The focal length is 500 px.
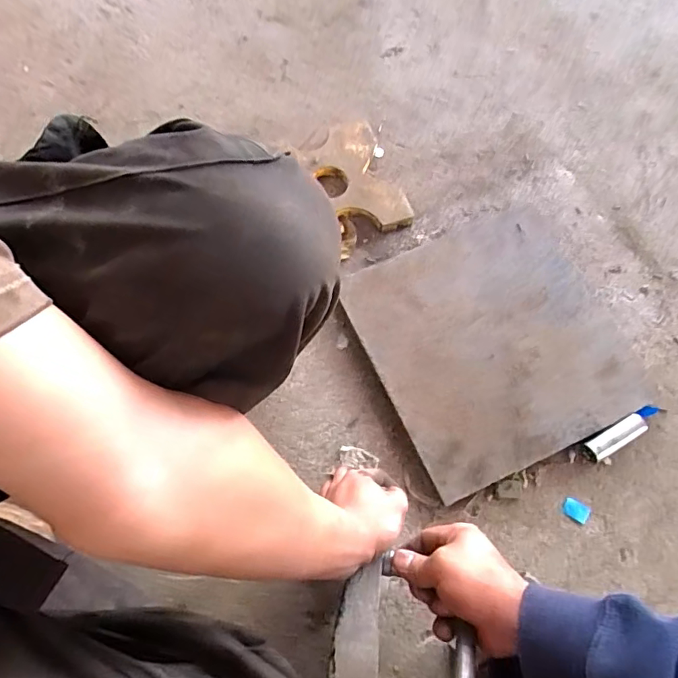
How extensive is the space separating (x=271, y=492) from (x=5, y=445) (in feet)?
0.462

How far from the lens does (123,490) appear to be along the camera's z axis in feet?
0.658

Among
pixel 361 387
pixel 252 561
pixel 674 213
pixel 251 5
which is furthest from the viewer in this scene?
pixel 251 5

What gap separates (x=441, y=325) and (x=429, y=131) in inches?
12.12

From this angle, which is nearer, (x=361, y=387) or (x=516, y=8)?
(x=361, y=387)

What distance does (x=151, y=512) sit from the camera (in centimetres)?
21.3

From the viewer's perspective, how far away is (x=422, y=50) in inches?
30.58

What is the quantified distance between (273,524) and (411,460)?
33.3 cm

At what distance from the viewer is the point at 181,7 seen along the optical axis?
785 millimetres

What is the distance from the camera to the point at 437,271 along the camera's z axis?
25.18 inches

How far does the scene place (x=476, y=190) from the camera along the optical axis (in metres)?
0.702

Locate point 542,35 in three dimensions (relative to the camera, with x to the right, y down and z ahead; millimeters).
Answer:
(317, -472, 773)

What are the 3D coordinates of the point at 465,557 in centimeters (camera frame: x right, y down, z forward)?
(10.4, 18.1, 41.1)

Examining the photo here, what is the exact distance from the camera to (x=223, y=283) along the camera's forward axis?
0.201 meters

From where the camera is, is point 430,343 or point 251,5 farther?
point 251,5

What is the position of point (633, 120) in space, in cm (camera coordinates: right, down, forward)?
(44.2, -32.7, 74.7)

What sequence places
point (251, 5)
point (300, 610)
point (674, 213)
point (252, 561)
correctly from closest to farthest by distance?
1. point (252, 561)
2. point (300, 610)
3. point (674, 213)
4. point (251, 5)

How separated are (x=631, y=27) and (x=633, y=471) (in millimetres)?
696

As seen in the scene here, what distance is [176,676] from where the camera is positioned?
1.087 feet

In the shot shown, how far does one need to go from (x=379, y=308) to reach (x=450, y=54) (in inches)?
17.60

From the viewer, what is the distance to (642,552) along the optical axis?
56.5 centimetres

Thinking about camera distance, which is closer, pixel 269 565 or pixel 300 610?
pixel 269 565

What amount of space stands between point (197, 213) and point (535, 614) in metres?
0.361
